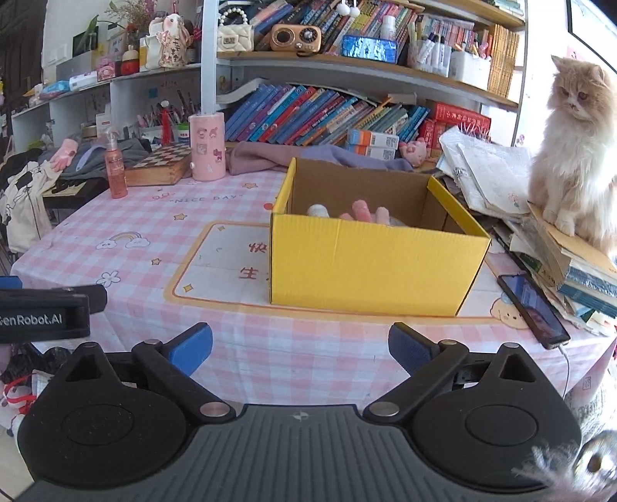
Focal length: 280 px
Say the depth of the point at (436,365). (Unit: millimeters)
72 millimeters
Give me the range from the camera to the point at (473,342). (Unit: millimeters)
299 millimeters
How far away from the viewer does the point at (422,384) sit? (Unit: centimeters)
6.4 centimeters
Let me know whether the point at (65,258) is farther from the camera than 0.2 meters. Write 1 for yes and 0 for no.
1
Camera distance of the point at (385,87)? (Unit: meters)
0.826 meters
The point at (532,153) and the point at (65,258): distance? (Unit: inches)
46.9 inches
